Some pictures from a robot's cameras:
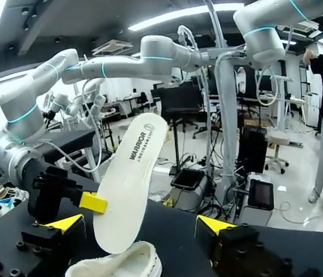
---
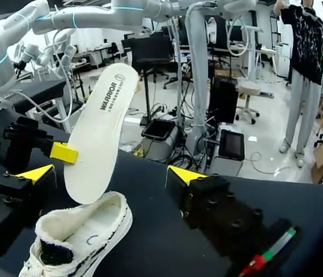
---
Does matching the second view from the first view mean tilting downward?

yes

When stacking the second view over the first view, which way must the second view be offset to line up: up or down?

down

